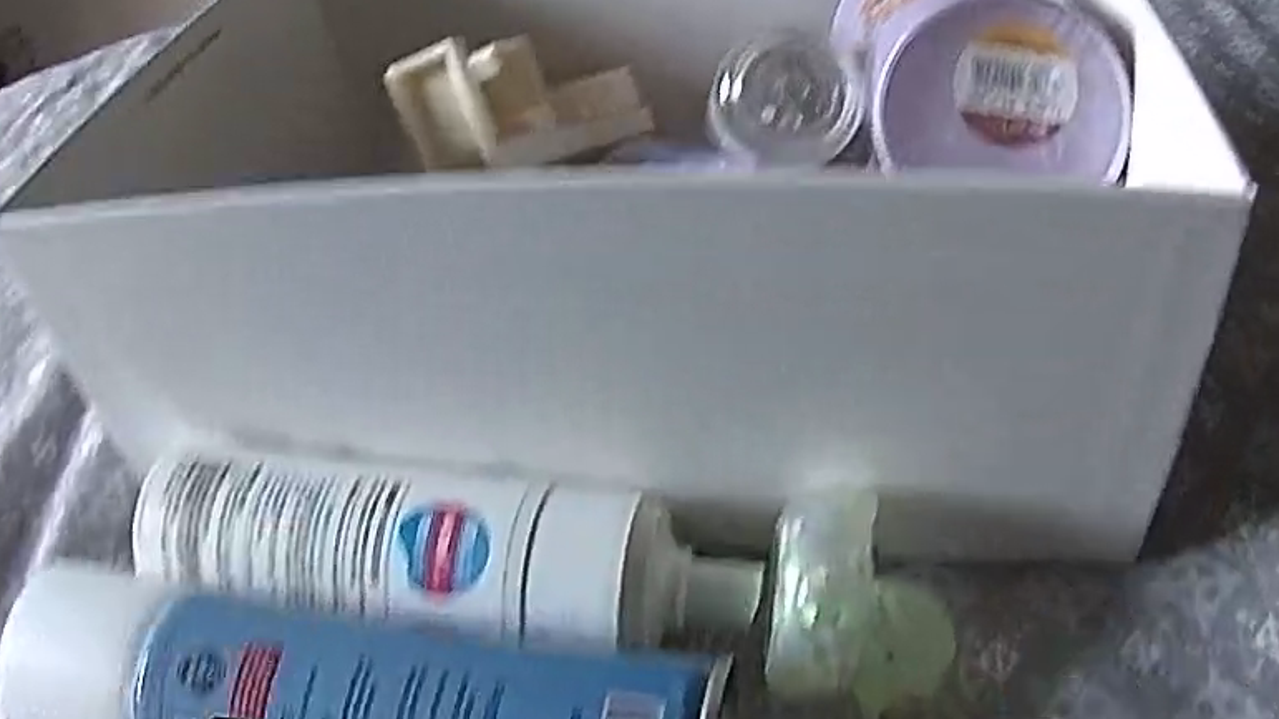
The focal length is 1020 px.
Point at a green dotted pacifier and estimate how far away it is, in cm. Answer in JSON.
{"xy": [845, 618], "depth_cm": 20.7}
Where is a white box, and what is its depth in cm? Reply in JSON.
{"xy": [639, 313], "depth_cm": 20.3}
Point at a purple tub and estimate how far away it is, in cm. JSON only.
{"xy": [996, 82], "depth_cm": 24.0}
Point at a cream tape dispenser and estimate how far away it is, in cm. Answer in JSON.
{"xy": [500, 105], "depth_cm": 29.5}
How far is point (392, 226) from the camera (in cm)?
19.8
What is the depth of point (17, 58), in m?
1.29
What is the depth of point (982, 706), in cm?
21.8
